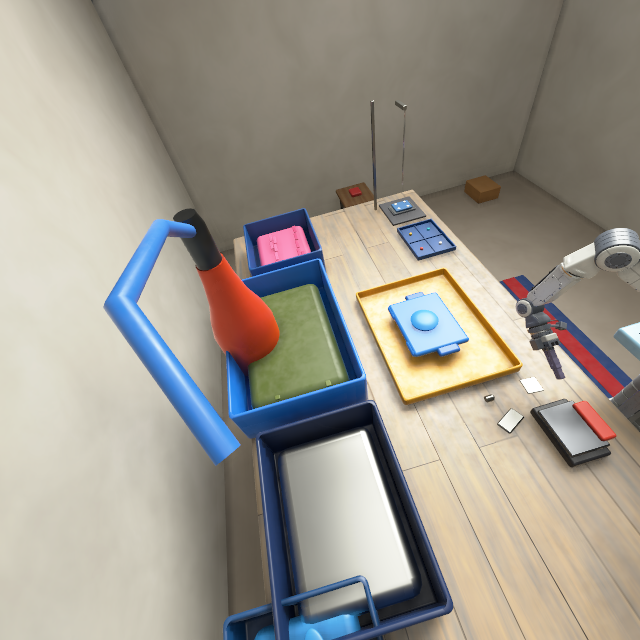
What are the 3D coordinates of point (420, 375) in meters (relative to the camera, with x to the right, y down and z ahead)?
(0.409, 0.226, 1.299)

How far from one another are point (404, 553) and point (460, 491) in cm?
28.7

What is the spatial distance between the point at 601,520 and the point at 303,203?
3.101 metres

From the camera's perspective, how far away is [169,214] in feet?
7.485

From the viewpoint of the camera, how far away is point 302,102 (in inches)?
103.47

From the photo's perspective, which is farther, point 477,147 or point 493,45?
point 477,147

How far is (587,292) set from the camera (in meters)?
2.362

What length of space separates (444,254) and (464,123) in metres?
2.131

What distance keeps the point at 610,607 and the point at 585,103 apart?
3.386 meters

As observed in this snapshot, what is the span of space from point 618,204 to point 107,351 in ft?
11.928

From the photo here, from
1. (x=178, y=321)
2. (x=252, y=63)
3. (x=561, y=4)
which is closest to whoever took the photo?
(x=178, y=321)

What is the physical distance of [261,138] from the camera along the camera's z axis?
9.024 ft

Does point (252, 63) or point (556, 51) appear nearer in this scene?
point (252, 63)

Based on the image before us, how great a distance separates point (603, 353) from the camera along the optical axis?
2.034m

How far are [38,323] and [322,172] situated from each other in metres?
2.728

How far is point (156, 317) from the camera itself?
1.642 metres

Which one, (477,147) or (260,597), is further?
(477,147)

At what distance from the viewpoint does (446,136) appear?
3.109 m

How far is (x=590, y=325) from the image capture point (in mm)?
2184

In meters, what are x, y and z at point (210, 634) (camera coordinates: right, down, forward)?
(-0.452, 1.298, 1.318)

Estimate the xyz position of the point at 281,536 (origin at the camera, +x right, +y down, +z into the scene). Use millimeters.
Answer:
(-118, 666, 983)

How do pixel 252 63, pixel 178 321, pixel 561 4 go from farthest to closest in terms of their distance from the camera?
pixel 561 4, pixel 252 63, pixel 178 321

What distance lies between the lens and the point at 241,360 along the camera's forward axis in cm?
132.4
